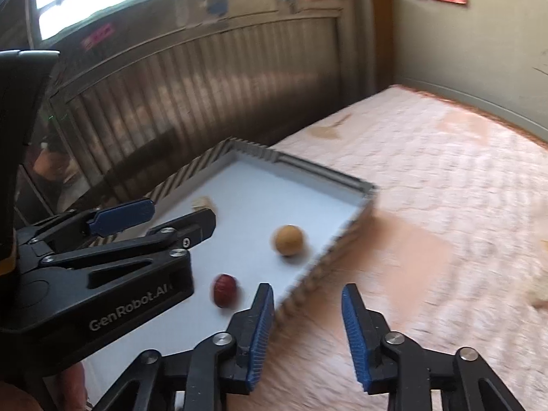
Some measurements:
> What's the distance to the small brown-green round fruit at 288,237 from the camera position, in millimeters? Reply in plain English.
The small brown-green round fruit at 288,237 has a depth from the camera of 205mm.
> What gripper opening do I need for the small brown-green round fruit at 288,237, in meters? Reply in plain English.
For the small brown-green round fruit at 288,237, the width is 0.027m.
